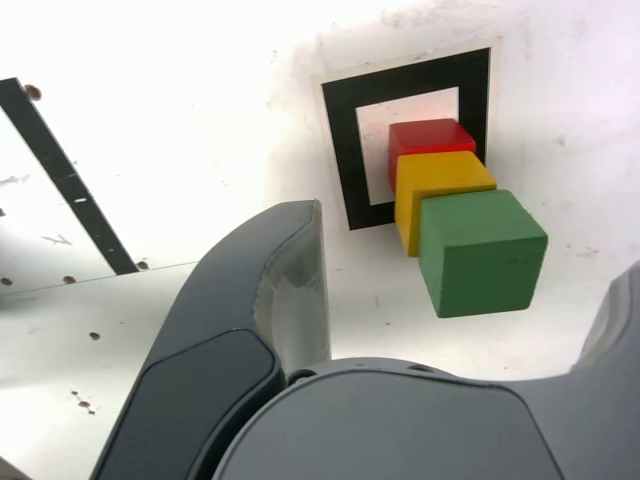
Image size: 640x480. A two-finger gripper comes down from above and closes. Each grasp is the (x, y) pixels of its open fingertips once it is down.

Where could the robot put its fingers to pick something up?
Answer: [[381, 236], [549, 236]]

